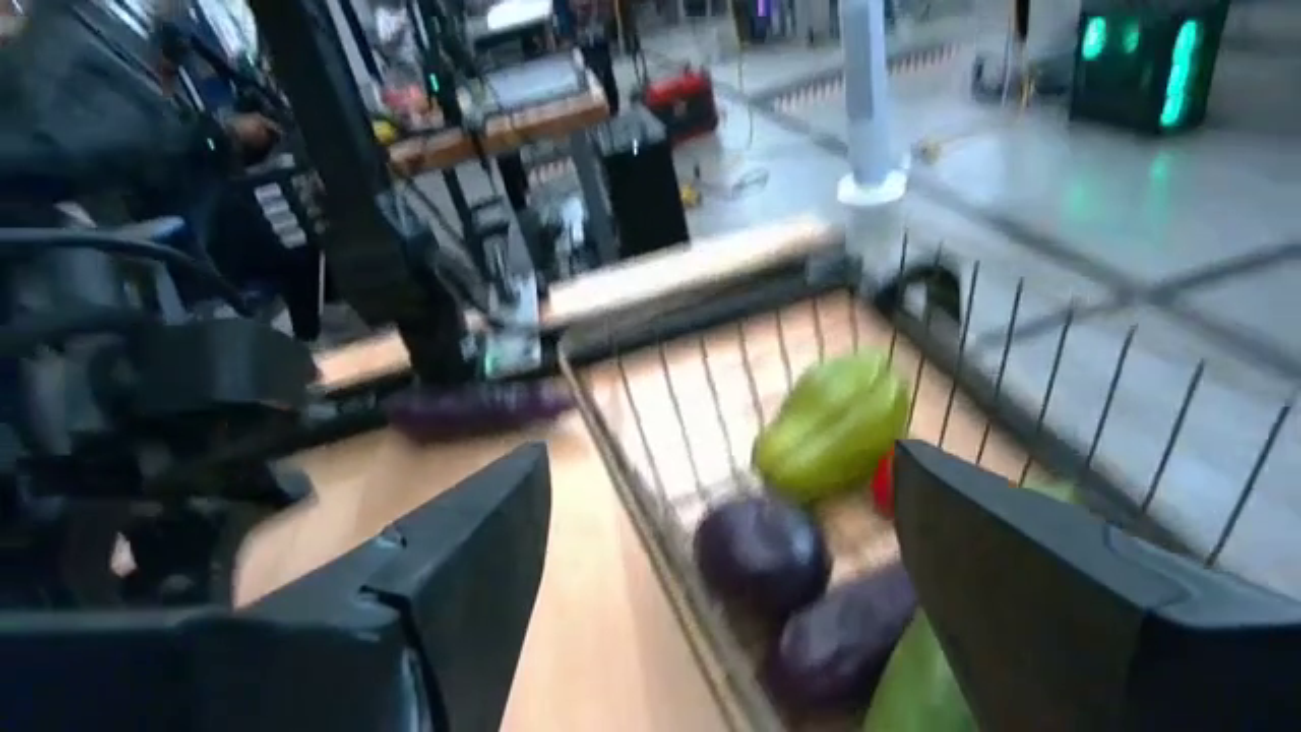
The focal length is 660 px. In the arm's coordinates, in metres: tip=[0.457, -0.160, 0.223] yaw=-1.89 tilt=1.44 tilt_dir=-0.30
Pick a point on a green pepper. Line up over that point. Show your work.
Green pepper: at (824, 444)
Where the gripper would land: below the image
Gap right in the image ~ 0.056 m
Gap up in the image ~ 0.224 m
Image right, in the arm's axes = (cos(yaw), sin(yaw)) = (cos(-1.89), sin(-1.89)) = (-0.314, -0.949)
Image up, in the arm's axes = (-sin(yaw), cos(yaw)) = (0.949, -0.314)
Move = gap right * image right + gap up * image up = 0.056 * (-0.314, -0.949) + 0.224 * (0.949, -0.314) = (0.195, -0.123) m
New position = tip + move = (0.457, -0.160) + (0.195, -0.123) = (0.652, -0.283) m
Length of the move = sqrt(0.195**2 + (-0.123)**2) = 0.231 m
Lined up before moving (within 0.02 m)? 0.231 >= 0.02, so no
